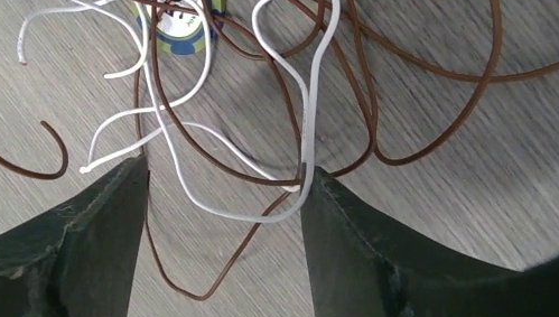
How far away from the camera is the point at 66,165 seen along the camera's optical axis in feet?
0.791

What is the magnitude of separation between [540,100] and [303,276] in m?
0.113

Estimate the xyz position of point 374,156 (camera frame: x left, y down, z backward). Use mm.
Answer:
(-32, -1, -170)

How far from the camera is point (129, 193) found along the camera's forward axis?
4.78 inches

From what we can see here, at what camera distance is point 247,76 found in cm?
17.5

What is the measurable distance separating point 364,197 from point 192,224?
0.276 ft

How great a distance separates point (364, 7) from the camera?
0.148 meters

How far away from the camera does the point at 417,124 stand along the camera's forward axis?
0.519 ft

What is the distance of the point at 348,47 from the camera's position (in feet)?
0.509

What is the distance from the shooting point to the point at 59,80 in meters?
0.216

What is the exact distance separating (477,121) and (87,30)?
0.154 m

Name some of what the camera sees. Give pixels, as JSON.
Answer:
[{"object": "brown cable", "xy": [496, 16]}, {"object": "white cable", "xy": [335, 16]}]

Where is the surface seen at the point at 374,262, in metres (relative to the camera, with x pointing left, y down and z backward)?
(-0.014, 0.016, -0.078)

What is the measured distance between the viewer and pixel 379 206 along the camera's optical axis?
17.8cm

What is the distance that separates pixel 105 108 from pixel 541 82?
167 millimetres

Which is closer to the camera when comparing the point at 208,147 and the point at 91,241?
the point at 91,241

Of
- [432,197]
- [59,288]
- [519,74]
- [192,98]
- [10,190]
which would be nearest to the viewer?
[59,288]

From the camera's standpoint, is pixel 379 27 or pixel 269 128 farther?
pixel 269 128
